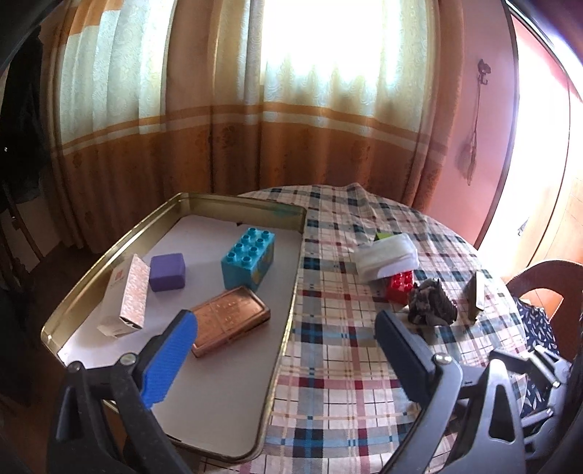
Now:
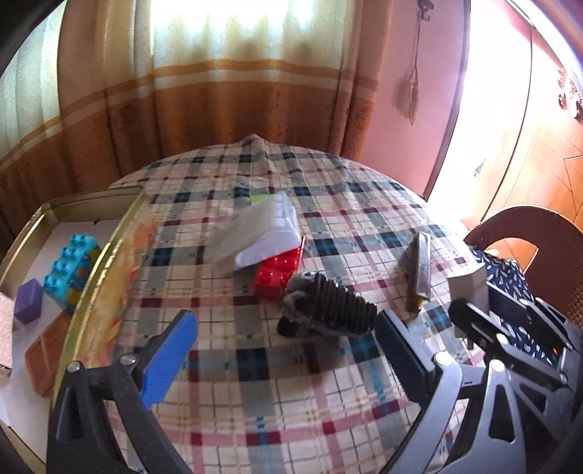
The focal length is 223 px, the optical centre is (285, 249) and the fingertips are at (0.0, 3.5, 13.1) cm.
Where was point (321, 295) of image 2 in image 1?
[440, 291]
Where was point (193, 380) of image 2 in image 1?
[353, 346]
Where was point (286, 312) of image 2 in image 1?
[419, 301]
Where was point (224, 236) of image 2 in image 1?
[364, 256]
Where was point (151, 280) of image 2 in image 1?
[307, 278]
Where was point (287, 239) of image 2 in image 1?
[413, 262]
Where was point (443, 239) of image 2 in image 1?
[490, 280]
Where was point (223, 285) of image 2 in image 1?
[364, 289]
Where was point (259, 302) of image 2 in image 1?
[389, 302]
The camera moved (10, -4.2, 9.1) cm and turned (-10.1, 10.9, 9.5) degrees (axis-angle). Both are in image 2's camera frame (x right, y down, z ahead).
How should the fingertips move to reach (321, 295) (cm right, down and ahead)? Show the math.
Match in image 1: (440, 291)
Lens distortion: noticeable, but triangulation still works here
With the camera's turn undone = (440, 291) rotated by (10.1, -10.9, -9.5) degrees = (384, 229)
Shift in y = 229 - 295 = -66 px
Pixels from centre = 229 - 249 = -20 px
Depth = (focal length · move down - pixels from centre · move ahead) / shift = (223 · (-4.2) - (-20) · 9.1) / (-66) = (-936.6 - (-182)) / (-66) = -754.6 / (-66) = 11.4 cm
Right of the camera = (x - centre x) · depth / focal length = (321 - 285) · 11.4 / 223 = 1.8 cm
Down from the camera = (y - centre y) · depth / focal length = (295 - 249) · 11.4 / 223 = 2.4 cm
From the fingertips = (right, down, depth) - fingertips = (1.8, 2.4, 11.4) - (0.0, 3.5, 13.1) = (1.8, -1.1, -1.7) cm
Between the fingers? maybe
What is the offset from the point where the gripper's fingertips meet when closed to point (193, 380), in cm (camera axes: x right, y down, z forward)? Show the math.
Match in image 1: (353, 346)
Lens distortion: too large to triangulate
Depth by eye ≈ 12.2 cm
Right of the camera ≈ -6.2 cm
Down from the camera ≈ 8.8 cm
From the fingertips = (right, down, depth) - fingertips = (-6.2, 8.8, 12.2) - (0.0, 3.5, 13.1) = (-6.2, 5.3, -0.9) cm
Between the fingers? no
